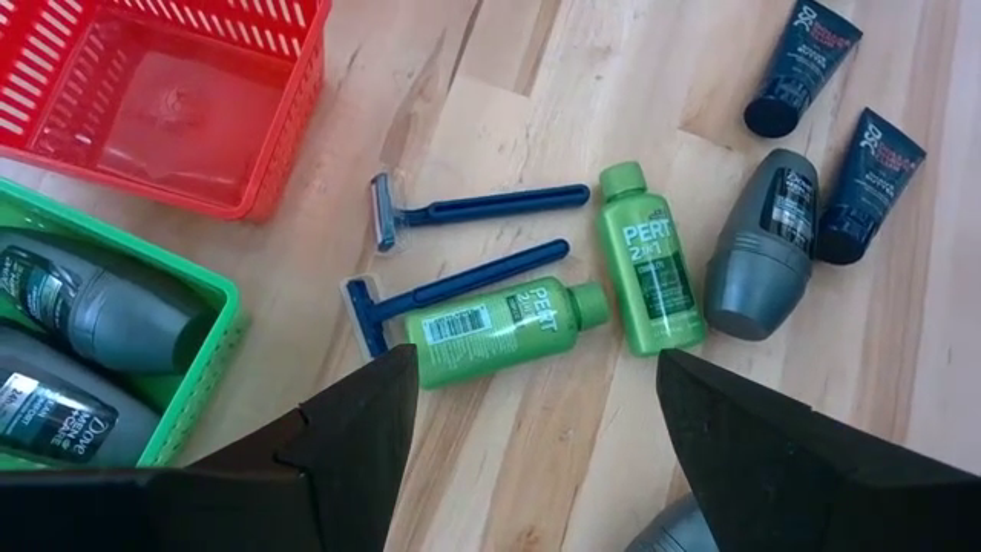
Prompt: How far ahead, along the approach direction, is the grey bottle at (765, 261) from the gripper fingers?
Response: 12.9 centimetres

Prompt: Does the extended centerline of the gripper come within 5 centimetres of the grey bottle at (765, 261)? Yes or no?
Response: no

